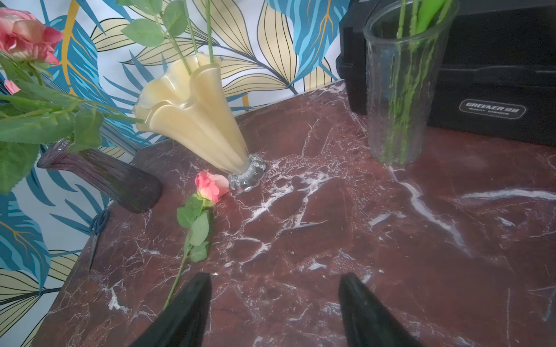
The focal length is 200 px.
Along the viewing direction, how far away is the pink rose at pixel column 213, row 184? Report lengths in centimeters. 40.7 cm
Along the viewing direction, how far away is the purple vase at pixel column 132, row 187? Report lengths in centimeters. 48.1 cm
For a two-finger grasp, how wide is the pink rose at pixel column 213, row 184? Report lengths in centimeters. 7.1 cm
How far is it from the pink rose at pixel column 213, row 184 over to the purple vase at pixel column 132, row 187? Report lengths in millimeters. 234 mm
